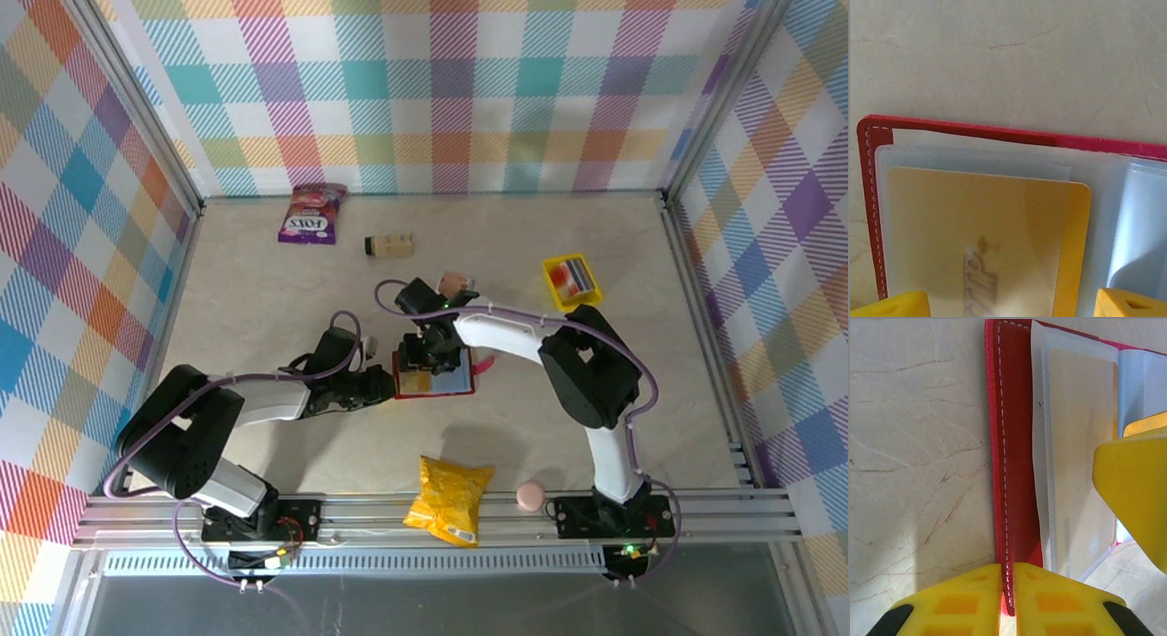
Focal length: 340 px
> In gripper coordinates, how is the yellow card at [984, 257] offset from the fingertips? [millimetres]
Left by 8 mm, then up by 10 mm, then forward by 10 mm.
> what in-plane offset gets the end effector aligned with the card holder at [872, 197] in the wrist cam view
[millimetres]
Left by 46 mm, then up by 18 mm.
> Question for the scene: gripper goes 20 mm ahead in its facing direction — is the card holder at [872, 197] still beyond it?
Yes.
